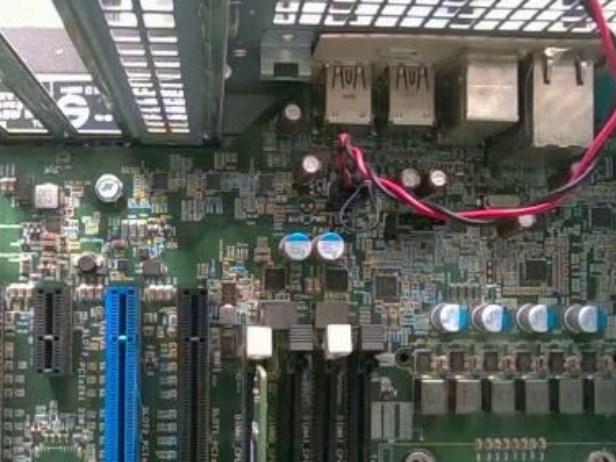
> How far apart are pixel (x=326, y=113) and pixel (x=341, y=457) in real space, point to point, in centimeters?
About 10.0 cm, straight-line.
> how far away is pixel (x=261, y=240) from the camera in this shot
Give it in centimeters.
About 19.5 cm.
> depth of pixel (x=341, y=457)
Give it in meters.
About 0.188 m from the camera.
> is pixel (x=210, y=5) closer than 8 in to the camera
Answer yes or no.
yes
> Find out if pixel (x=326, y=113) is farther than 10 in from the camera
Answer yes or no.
no
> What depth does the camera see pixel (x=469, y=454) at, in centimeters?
I'd say 19.6 cm.
